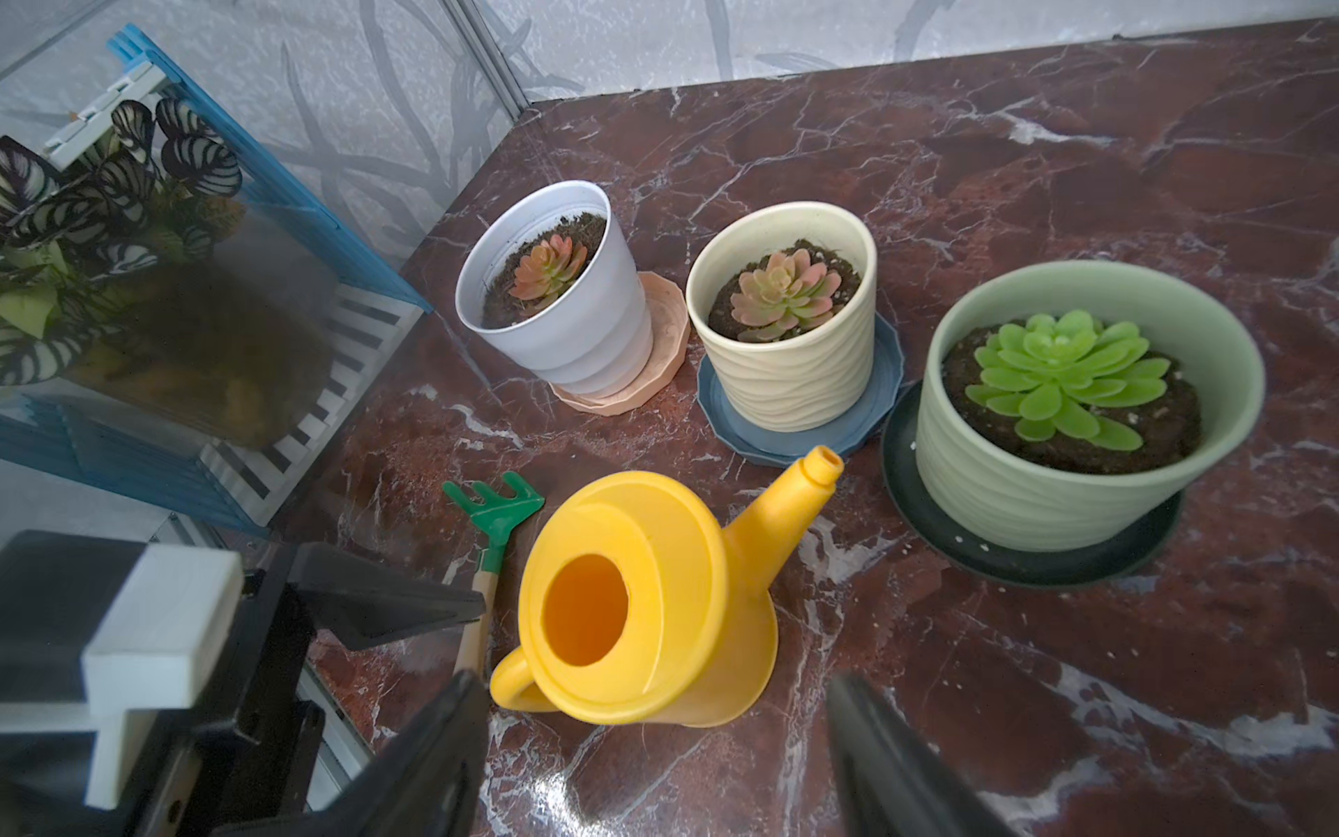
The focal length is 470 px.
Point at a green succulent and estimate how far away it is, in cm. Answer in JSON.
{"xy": [1062, 364], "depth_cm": 19.7}
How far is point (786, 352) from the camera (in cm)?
24.2
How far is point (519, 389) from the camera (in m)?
0.451
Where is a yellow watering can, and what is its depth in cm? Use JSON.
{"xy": [648, 617], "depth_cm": 17.9}
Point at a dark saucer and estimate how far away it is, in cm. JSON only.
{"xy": [1076, 568], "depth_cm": 22.6}
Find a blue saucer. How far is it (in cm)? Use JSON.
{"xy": [774, 448], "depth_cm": 31.7}
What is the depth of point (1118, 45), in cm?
37.0
